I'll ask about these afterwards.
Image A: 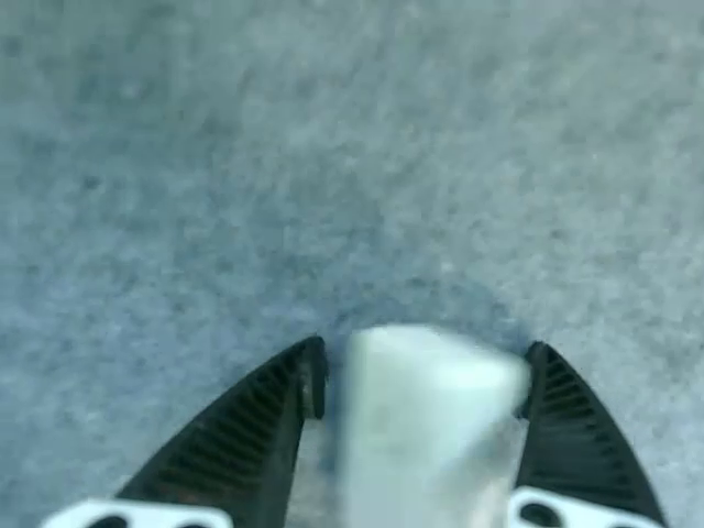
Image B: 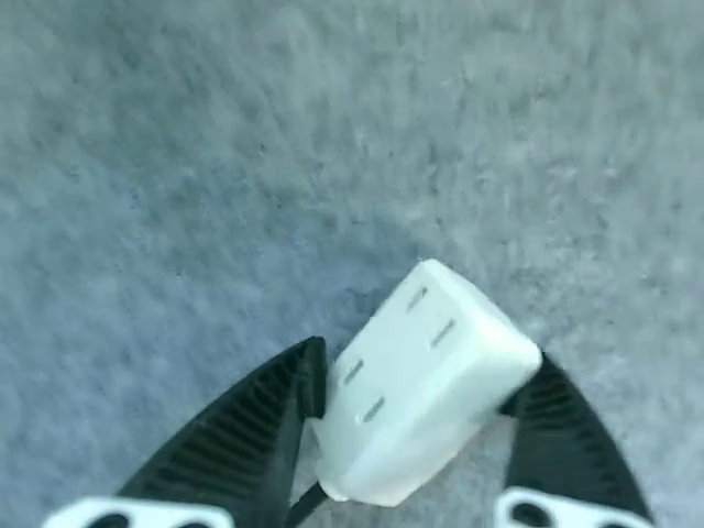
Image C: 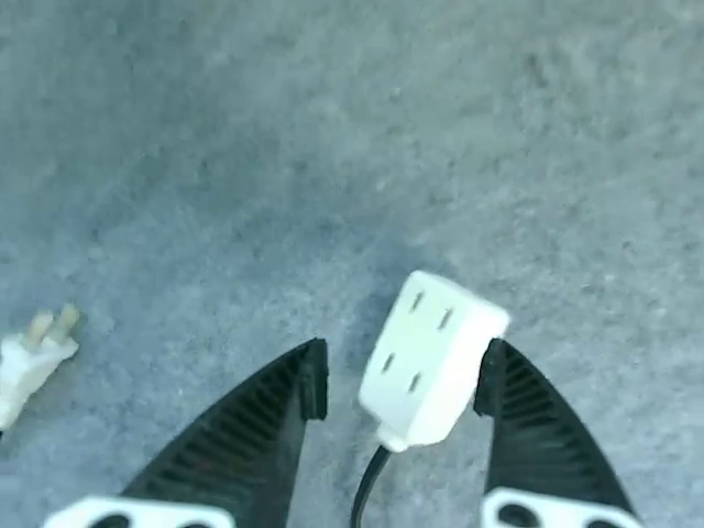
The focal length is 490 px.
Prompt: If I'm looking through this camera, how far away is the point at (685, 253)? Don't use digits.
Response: Sixteen centimetres

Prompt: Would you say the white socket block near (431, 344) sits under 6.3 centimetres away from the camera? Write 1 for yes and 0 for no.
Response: 0

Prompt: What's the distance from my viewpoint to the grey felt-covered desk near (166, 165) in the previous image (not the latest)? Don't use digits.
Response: Thirteen centimetres

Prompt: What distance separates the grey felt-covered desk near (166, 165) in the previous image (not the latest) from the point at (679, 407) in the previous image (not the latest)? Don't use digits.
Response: Fourteen centimetres

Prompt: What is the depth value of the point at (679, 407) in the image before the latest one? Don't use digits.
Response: Twelve centimetres

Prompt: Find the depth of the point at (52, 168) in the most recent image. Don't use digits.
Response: Nineteen centimetres

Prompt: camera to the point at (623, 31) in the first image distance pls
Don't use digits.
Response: Twelve centimetres

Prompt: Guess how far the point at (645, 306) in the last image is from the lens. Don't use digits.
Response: Seventeen centimetres

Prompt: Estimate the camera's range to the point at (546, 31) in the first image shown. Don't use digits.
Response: Twelve centimetres

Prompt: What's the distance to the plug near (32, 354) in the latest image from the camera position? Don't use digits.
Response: Nineteen centimetres

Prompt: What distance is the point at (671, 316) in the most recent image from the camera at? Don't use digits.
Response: Seventeen centimetres

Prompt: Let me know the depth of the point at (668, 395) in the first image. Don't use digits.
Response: Twelve centimetres

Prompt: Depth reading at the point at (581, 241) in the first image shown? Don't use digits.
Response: Twelve centimetres

